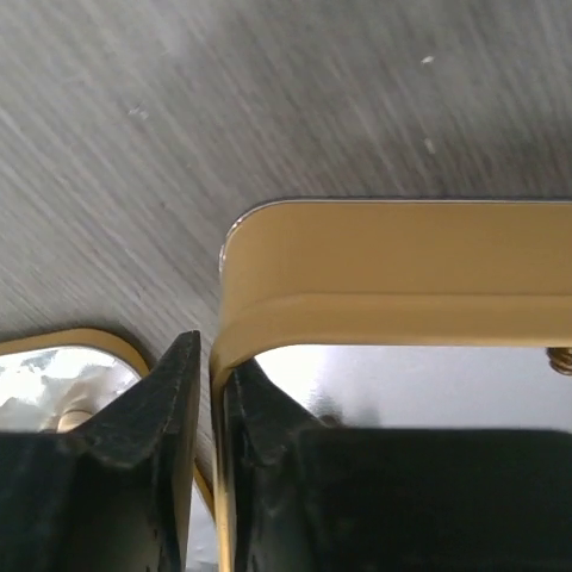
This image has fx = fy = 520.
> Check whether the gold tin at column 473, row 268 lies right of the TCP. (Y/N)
Y
